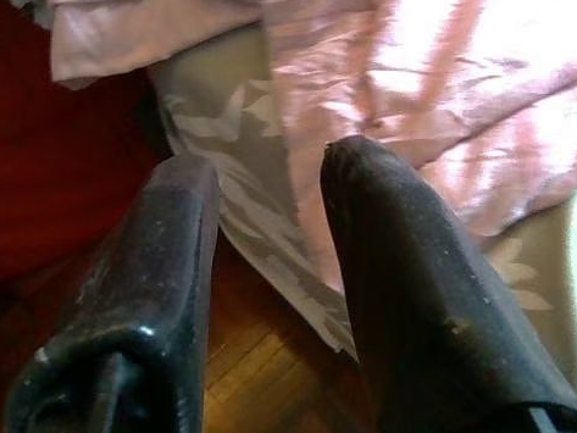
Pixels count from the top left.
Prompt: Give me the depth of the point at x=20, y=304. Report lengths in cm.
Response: Depth: 76.0 cm.

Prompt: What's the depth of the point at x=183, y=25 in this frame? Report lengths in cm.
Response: Estimated at 28.5 cm.

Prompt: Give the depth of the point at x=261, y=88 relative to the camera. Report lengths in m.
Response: Depth: 0.273 m.

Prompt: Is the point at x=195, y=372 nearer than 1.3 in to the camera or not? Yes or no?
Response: no

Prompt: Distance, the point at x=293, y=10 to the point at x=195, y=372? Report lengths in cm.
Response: approx 21.7 cm

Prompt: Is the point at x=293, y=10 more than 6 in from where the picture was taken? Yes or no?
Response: yes

